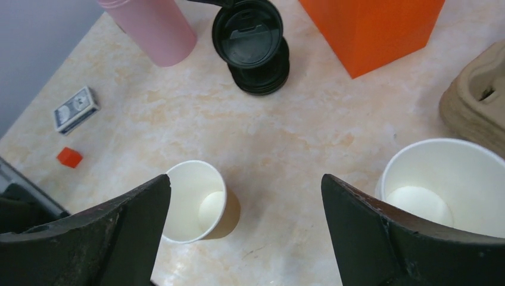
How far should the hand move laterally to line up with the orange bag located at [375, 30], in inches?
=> 5.9 in to the right.
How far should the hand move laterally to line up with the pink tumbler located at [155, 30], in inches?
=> 6.3 in to the left.
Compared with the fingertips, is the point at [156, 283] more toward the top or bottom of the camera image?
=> Bottom.
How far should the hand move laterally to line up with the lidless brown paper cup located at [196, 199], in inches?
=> 2.8 in to the left.
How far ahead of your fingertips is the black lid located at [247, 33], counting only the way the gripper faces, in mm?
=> 245 mm.
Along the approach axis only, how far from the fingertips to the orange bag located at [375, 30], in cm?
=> 21.5 cm.
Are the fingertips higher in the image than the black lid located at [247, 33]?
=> No.
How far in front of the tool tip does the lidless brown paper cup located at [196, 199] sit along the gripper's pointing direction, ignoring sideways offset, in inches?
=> 3.4 in.
